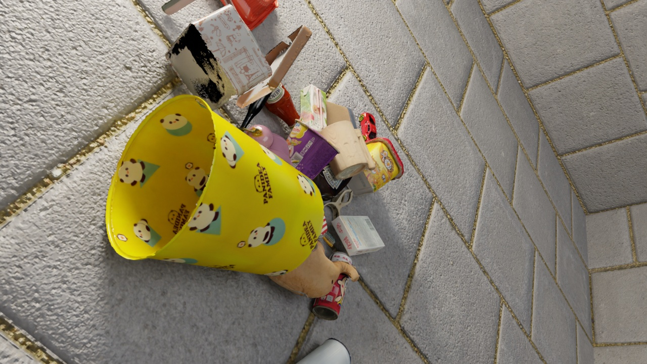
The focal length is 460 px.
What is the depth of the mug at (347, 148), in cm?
102.8
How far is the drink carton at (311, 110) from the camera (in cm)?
106.5
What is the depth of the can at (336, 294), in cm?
94.7
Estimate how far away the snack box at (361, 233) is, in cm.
104.1
